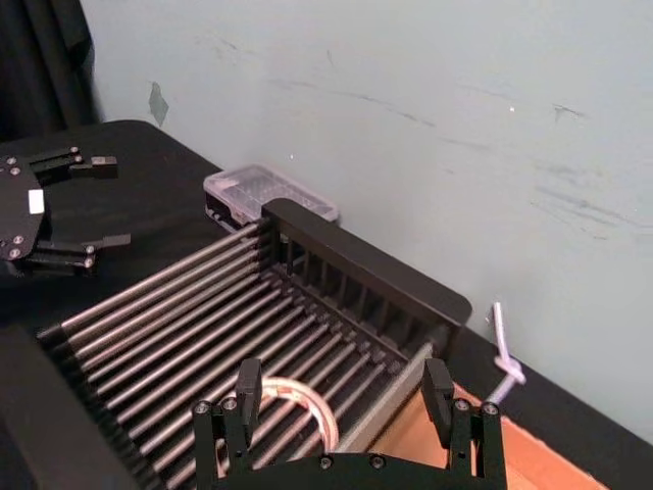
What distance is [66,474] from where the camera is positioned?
192 mm

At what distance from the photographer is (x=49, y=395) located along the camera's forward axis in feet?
0.729

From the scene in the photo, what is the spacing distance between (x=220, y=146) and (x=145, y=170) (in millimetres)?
120

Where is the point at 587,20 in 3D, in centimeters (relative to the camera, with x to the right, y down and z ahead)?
(16.4, -14.6, 25.2)

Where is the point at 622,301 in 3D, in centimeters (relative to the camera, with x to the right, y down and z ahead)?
(22.4, 3.8, 30.3)

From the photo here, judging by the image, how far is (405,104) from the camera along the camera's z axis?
36.8 centimetres

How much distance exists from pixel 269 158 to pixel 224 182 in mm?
77

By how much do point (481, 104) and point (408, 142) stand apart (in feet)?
0.258

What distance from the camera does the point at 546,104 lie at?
0.287 metres

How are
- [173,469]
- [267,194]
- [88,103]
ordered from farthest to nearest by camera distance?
[88,103] > [267,194] > [173,469]

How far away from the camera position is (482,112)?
321 millimetres

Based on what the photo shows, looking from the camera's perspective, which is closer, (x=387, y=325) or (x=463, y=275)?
(x=387, y=325)

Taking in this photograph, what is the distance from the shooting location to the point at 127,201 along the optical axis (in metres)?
0.538

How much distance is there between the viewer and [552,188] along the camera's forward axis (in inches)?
12.08

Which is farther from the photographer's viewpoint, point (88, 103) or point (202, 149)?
point (88, 103)

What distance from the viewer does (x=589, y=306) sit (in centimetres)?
32.3

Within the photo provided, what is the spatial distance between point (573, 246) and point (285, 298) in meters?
0.258

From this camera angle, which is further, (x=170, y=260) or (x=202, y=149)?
(x=202, y=149)

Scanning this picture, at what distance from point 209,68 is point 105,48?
37.0 centimetres

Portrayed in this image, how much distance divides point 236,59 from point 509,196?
14.97 inches

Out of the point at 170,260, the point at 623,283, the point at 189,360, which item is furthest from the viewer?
the point at 170,260

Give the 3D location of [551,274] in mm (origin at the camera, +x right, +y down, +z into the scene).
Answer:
(186, 19, 334)

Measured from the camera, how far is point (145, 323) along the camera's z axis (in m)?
0.332
